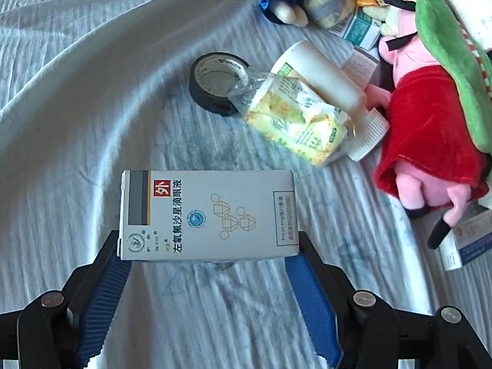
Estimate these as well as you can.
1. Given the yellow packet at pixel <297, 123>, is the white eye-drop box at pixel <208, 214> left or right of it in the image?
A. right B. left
B
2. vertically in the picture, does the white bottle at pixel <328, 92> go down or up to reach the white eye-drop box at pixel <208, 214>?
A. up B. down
B
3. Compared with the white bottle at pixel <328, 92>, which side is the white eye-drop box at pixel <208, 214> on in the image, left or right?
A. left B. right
A
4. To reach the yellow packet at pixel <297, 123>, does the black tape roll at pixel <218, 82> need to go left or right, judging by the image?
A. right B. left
A
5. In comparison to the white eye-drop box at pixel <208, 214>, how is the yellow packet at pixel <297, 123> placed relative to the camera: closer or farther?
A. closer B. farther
B
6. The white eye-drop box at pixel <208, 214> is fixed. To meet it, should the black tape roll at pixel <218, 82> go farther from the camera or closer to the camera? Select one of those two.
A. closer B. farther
A
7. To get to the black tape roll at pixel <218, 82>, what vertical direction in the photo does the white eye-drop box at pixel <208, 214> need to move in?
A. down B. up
B
